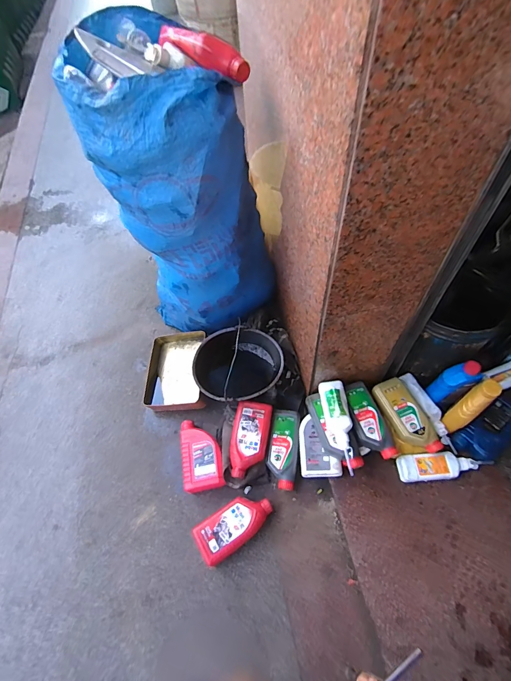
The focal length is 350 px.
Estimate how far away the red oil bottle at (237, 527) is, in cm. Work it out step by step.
Opposite edges: (199, 551), (269, 501)
Actual size: about 24.7 cm
Apparent size = sqrt((269 - 199)^2 + (551 - 501)^2) = 86 px
Distance from the camera = focal length * actual size / apparent size = 350 * 24.7 / 86 = 100.5 cm
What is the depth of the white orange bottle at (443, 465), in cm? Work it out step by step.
Opposite edges: (397, 471), (480, 463)
Actual size: about 24.9 cm
Apparent size = sqrt((480 - 397)^2 + (471 - 463)^2) = 83 px
Distance from the camera = focal length * actual size / apparent size = 350 * 24.9 / 83 = 105.0 cm
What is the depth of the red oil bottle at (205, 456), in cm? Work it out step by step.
Opposite edges: (187, 420), (195, 493)
Actual size: about 23.6 cm
Apparent size = sqrt((195 - 187)^2 + (493 - 420)^2) = 73 px
Distance from the camera = focal length * actual size / apparent size = 350 * 23.6 / 73 = 113.2 cm
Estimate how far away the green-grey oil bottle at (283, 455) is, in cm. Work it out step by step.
Opposite edges: (286, 410), (280, 489)
Actual size: about 24.9 cm
Apparent size = sqrt((286 - 280)^2 + (489 - 410)^2) = 79 px
Distance from the camera = focal length * actual size / apparent size = 350 * 24.9 / 79 = 110.3 cm
